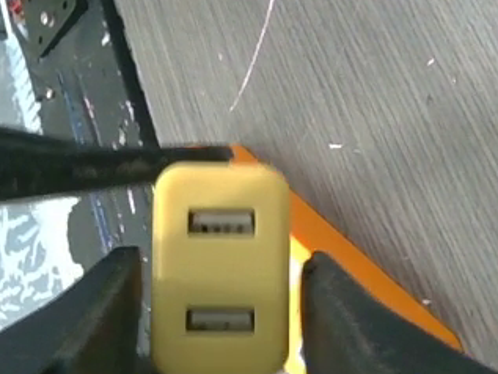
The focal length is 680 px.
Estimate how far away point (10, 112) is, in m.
0.546
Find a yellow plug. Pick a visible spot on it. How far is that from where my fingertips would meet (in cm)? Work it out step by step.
Where the fingertips would meet: at (216, 262), depth ≈ 14.9 cm
Yellow plug: at (222, 201), depth ≈ 12.6 cm
Ahead = object depth - fingertip depth = 12.6 - 14.9 = -2.3 cm
Right of the fingertips ≈ 0.1 cm
Down from the fingertips ≈ -1.4 cm
Distance = sqrt(ahead^2 + right^2 + down^2) = sqrt((-2.3)^2 + 0.1^2 + (-1.4)^2) = 2.7 cm
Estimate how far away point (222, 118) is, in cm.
36.1
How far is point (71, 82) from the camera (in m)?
0.476
